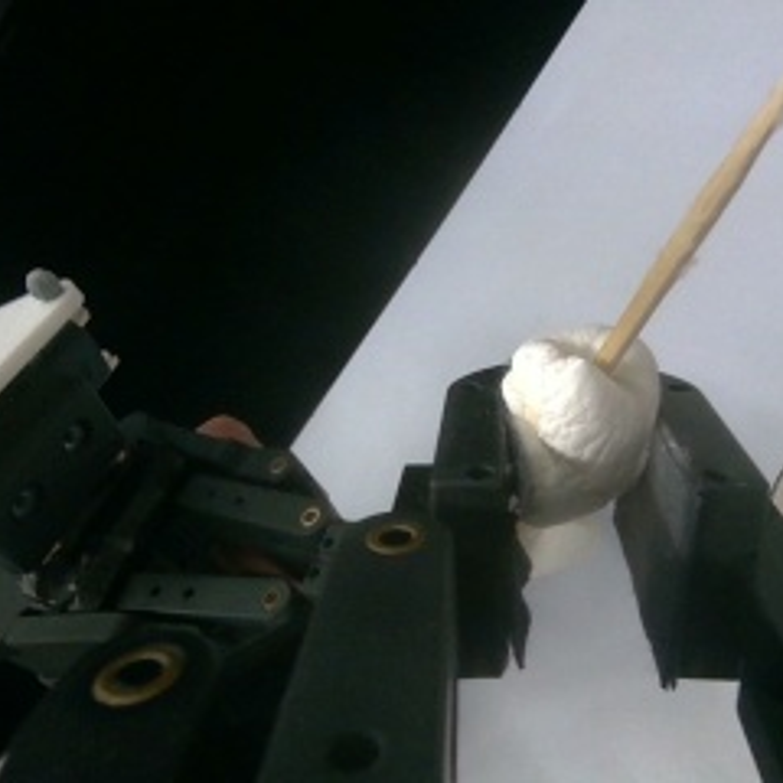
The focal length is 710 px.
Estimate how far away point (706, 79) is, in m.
0.334
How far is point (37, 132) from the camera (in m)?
0.859
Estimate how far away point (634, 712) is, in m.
0.217
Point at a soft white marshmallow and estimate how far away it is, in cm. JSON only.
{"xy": [582, 409], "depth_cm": 8.8}
